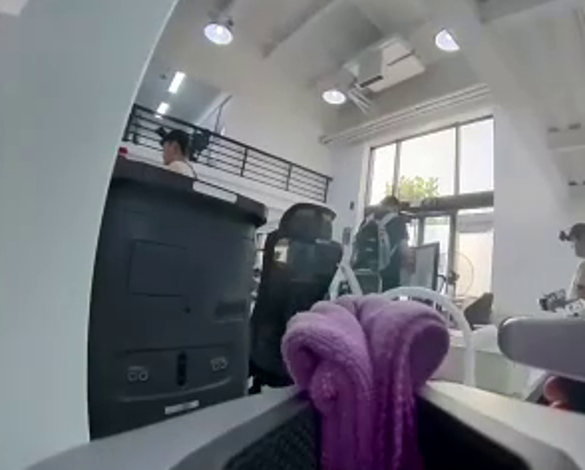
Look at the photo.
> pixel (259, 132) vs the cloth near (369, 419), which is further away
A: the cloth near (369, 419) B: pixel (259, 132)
B: pixel (259, 132)
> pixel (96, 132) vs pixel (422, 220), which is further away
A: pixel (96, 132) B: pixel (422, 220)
B: pixel (422, 220)
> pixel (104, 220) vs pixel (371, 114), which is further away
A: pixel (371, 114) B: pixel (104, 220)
A: pixel (371, 114)
